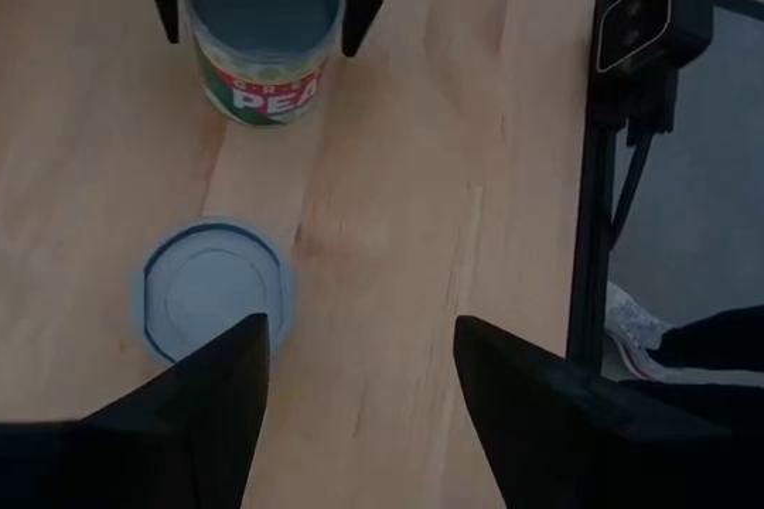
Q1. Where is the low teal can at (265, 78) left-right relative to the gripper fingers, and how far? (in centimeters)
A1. left by 3.6 cm

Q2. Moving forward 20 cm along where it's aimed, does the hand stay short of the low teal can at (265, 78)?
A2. no

